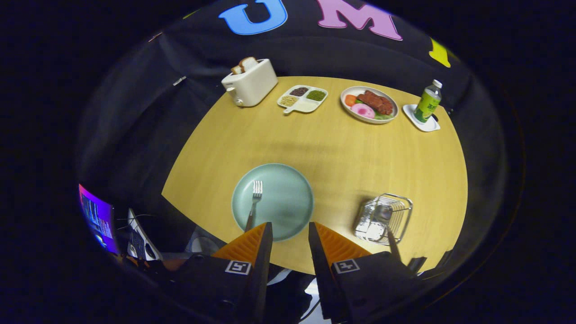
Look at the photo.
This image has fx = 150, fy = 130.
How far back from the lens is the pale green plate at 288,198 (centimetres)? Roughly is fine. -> Roughly 34 centimetres from the viewpoint.
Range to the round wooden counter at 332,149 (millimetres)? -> 380 millimetres from the camera.
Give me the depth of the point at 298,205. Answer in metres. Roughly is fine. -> Somewhere near 0.33 metres.
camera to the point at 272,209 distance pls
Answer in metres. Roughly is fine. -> Estimated at 0.34 metres.
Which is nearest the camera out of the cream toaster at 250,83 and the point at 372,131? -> That would be the point at 372,131.
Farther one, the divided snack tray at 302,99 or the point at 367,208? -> The divided snack tray at 302,99 is the more distant one.
